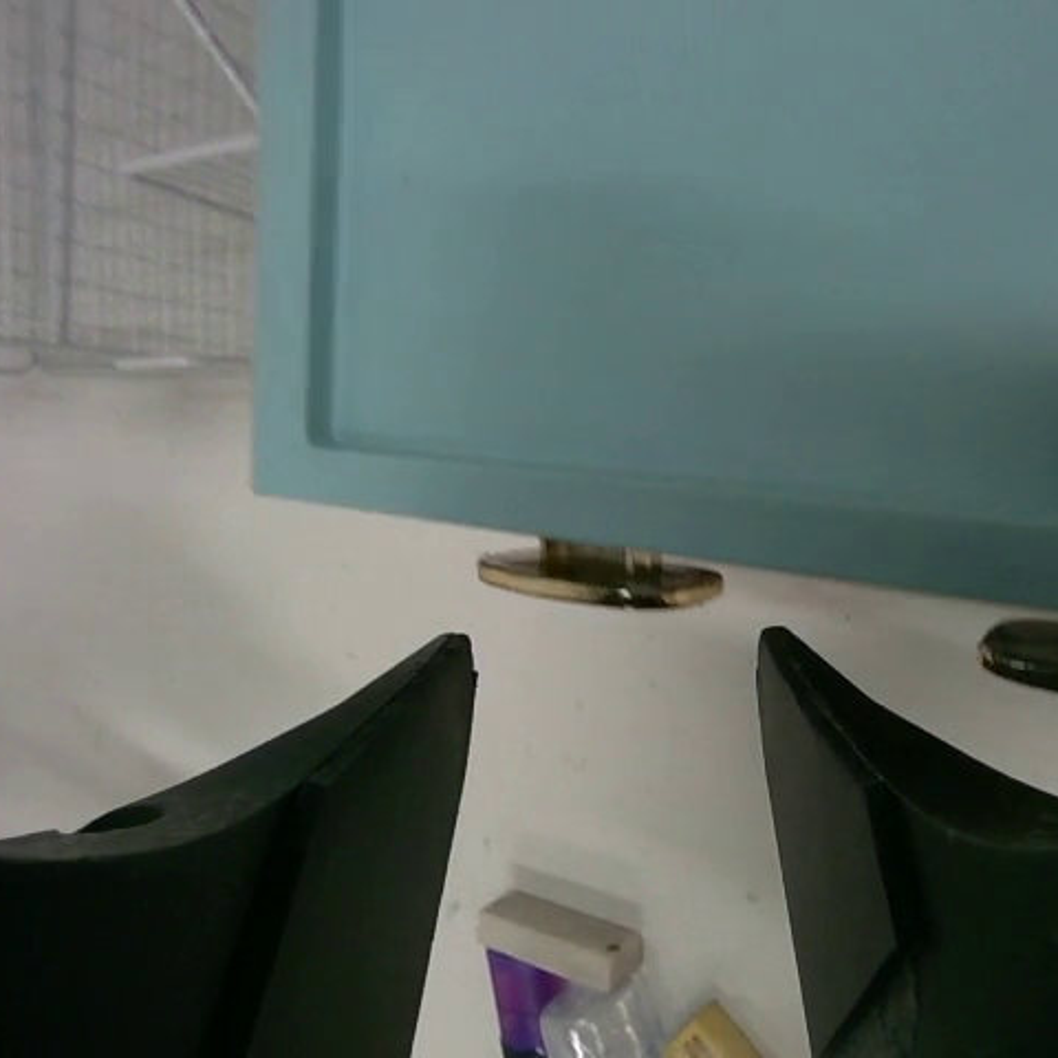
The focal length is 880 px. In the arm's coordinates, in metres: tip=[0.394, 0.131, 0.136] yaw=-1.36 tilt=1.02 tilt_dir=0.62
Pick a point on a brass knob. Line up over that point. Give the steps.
Brass knob: at (598, 576)
Spot straight below the gripper: (836, 610)
Gap right in the picture ≈ 0.009 m (measured parallel to the ground, though from here the point appears left of the landing spot)
Gap up in the picture ≈ 0.012 m
Picture right, in the arm's axes = (cos(yaw), sin(yaw)) = (cos(-1.36), sin(-1.36)) = (0.209, -0.978)
Picture up, in the arm's axes = (-sin(yaw), cos(yaw)) = (0.978, 0.209)
Move = gap right × picture right + gap up × picture up = 0.009 × (0.209, -0.978) + 0.012 × (0.978, 0.209) = (0.014, -0.006) m
Goal = tip + move = (0.394, 0.131) + (0.014, -0.006) = (0.408, 0.125) m
Distance to move = √(0.014² + (-0.006)²) = 0.015 m
Lined up before the move (within 0.02 m)? 0.015 < 0.02, so yes
